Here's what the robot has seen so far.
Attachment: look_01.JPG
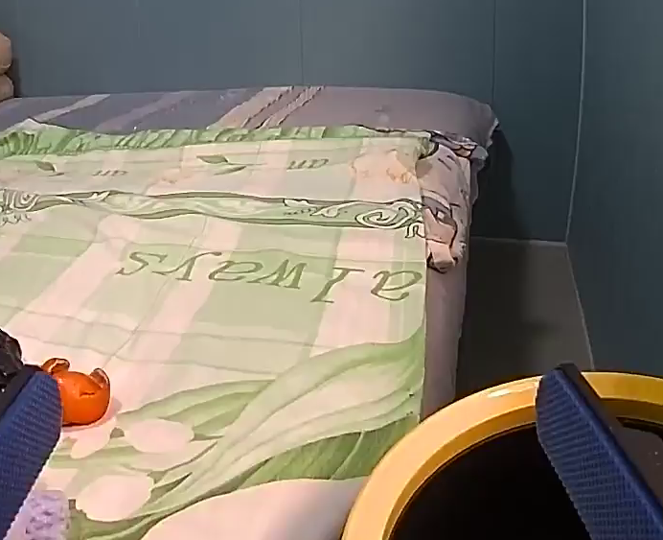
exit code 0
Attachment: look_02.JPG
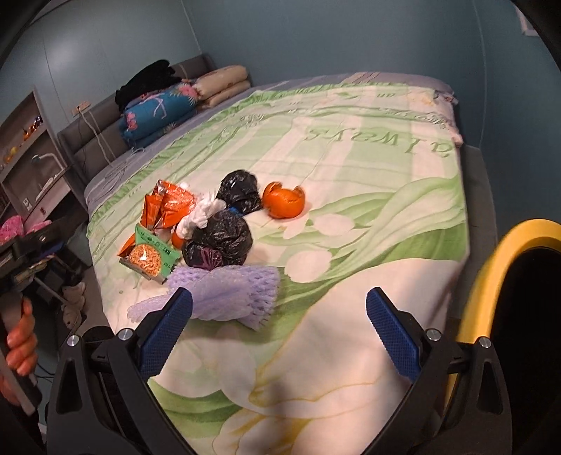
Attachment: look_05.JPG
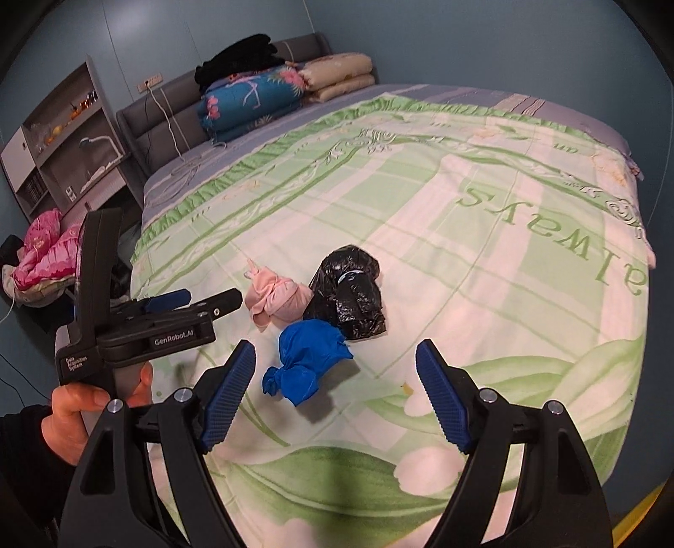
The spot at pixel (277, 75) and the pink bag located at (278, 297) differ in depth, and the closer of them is the pink bag located at (278, 297).
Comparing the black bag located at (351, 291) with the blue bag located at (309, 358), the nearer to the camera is the blue bag.
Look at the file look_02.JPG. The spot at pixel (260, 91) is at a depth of 1.036 m.
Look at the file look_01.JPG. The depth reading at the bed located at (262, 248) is 0.678 m.
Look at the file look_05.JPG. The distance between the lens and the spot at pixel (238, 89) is 1.073 m.
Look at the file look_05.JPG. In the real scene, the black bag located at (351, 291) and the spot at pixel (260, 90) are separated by 1.419 m, point to point.
